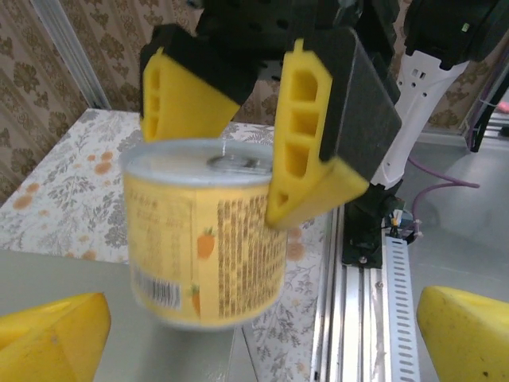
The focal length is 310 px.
Query: Check the length of the yellow can at 207,259.
[A] 0.09 m
[B] 0.02 m
[C] 0.04 m
[D] 0.17 m
Result: A
Query: Can you tell how far the yellow can at 207,259 is from the camera?
[A] 0.11 m
[B] 0.16 m
Result: A
Query: Measure the width of the yellow can at 207,259 from the image.
[A] 0.10 m
[B] 0.05 m
[C] 0.19 m
Result: B
